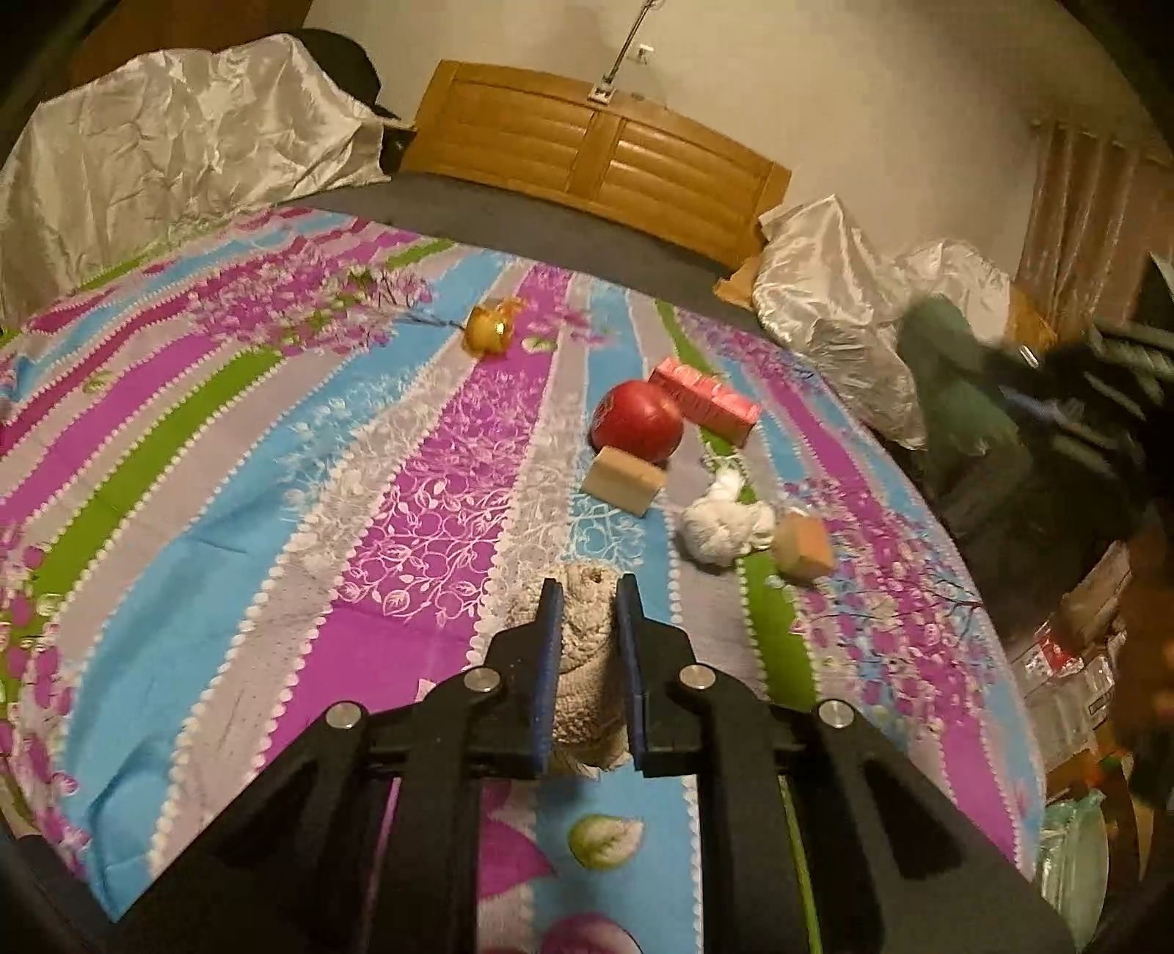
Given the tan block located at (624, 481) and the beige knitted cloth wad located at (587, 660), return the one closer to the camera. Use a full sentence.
Depth-wise, of the tan block located at (624, 481) and the beige knitted cloth wad located at (587, 660), the nearer is the beige knitted cloth wad.
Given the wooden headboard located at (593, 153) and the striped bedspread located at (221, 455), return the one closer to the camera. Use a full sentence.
Depth-wise, of the wooden headboard located at (593, 153) and the striped bedspread located at (221, 455), the nearer is the striped bedspread.
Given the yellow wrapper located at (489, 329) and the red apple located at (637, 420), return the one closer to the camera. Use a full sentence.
Depth-wise, of the yellow wrapper located at (489, 329) and the red apple located at (637, 420), the nearer is the red apple.
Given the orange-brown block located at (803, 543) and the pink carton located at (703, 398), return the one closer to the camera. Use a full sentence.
Depth-wise, of the orange-brown block located at (803, 543) and the pink carton located at (703, 398), the nearer is the orange-brown block.
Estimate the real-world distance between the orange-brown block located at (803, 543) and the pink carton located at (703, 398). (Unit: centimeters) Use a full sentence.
Going straight from the orange-brown block located at (803, 543) to the pink carton located at (703, 398) covers 22.5 cm.
